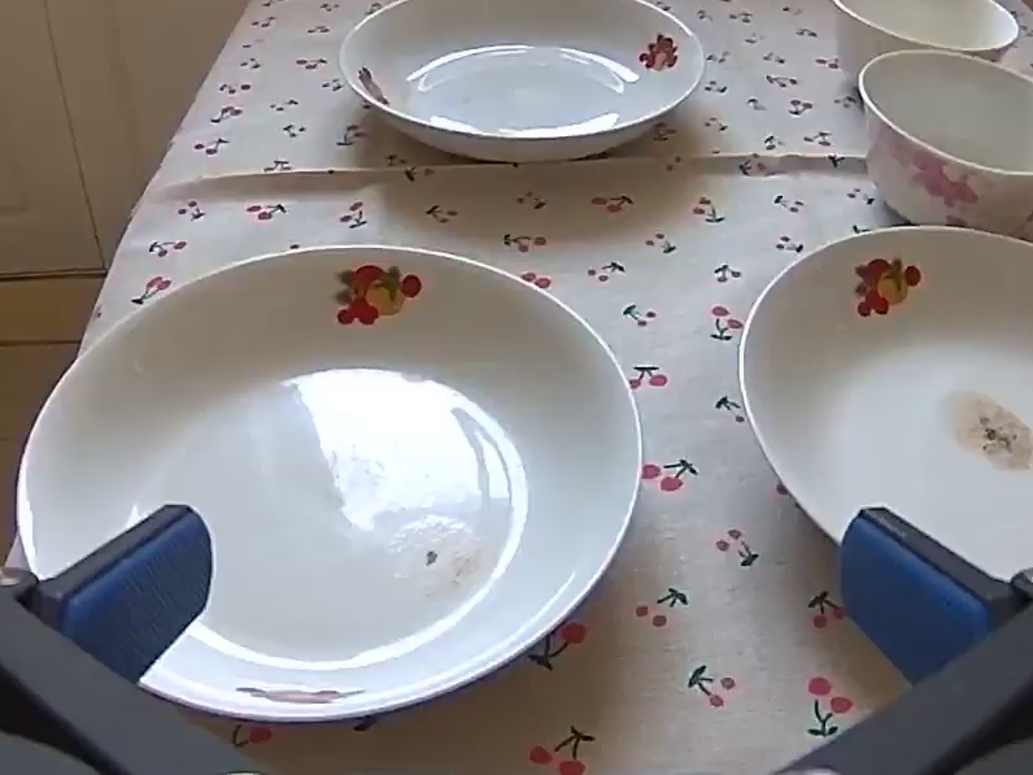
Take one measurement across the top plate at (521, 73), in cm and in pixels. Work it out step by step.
Real size ≈ 17.8 cm
Opposite edges: (341, 70), (702, 70)
Size in pixels = 702 - 341 = 361 px
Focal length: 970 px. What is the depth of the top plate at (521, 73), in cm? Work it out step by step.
Distance from the camera = focal length × real size / size in pixels = 970 × 17.8 / 361 = 47.8 cm
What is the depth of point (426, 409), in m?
0.314
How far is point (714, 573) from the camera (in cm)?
26.7
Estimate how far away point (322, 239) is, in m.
0.395
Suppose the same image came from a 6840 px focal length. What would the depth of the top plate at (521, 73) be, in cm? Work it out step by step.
Distance from the camera = focal length × real size / size in pixels = 6840 × 17.8 / 361 = 337.3 cm
